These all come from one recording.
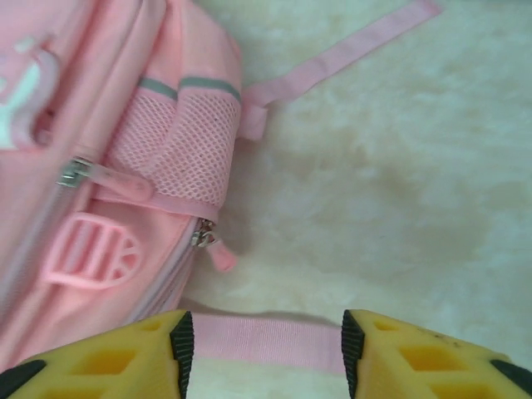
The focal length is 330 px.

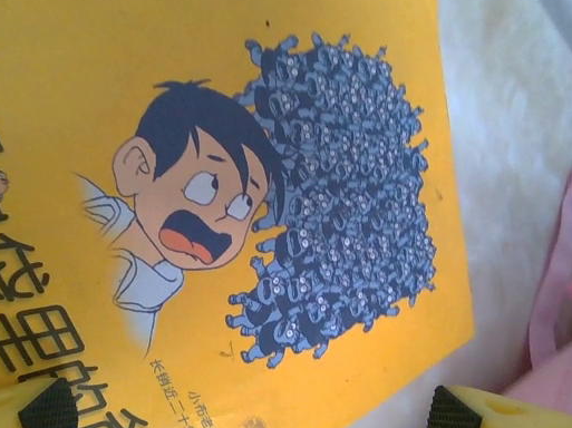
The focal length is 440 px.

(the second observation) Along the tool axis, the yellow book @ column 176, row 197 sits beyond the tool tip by 1.3 inches.
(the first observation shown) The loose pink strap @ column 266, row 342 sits 5.2 inches from the gripper's fingertips.
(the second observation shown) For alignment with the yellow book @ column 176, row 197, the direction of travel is left.
